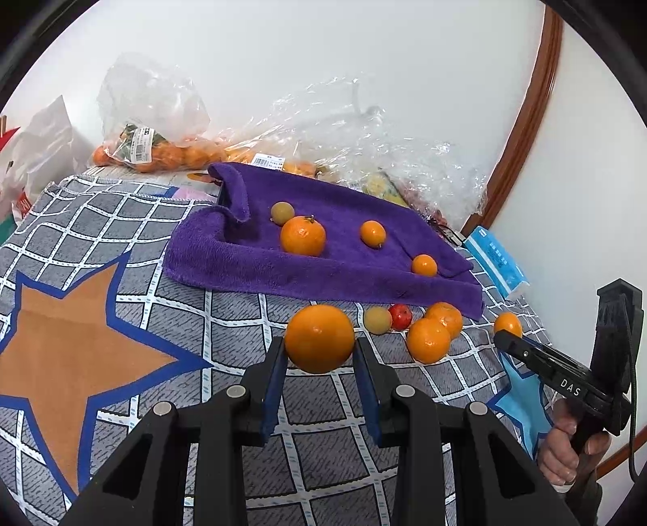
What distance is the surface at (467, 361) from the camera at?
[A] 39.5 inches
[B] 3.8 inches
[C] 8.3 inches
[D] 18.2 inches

[C] 8.3 inches

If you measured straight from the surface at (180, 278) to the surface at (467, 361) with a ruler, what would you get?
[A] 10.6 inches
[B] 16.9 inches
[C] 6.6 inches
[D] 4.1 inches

[A] 10.6 inches

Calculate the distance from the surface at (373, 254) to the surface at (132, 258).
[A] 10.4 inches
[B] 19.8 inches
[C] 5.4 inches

[A] 10.4 inches

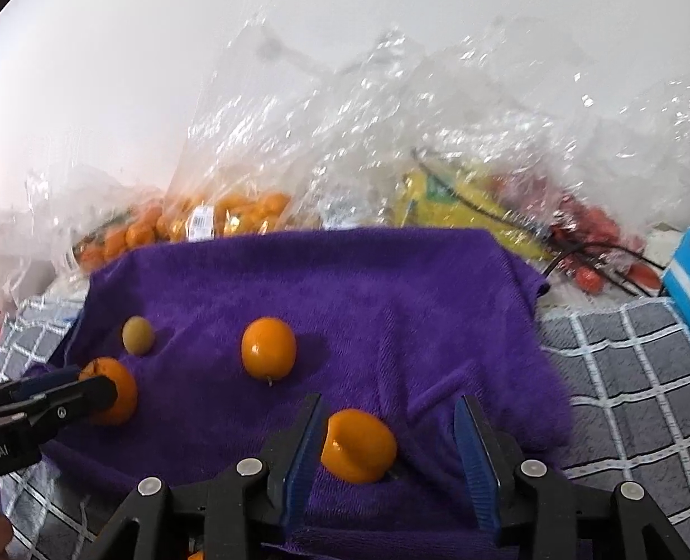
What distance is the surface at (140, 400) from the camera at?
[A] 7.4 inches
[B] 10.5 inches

[A] 7.4 inches

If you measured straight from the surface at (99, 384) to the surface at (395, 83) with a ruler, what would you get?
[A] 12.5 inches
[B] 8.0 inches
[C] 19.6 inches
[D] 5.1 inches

[A] 12.5 inches

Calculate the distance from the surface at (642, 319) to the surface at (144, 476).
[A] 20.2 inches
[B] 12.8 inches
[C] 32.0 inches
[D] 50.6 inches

[B] 12.8 inches

